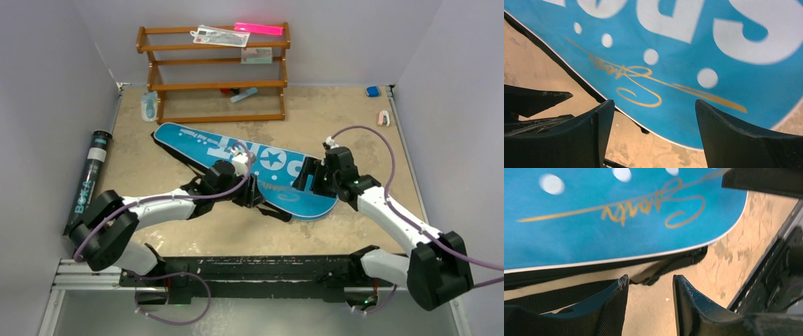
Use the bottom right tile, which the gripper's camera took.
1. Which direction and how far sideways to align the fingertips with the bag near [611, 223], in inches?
My estimate is 1.7in to the left.
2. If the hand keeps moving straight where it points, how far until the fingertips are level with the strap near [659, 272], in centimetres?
About 4.3cm, forward only.
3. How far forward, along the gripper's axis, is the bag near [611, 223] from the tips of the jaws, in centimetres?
4.9cm in the pointing direction.
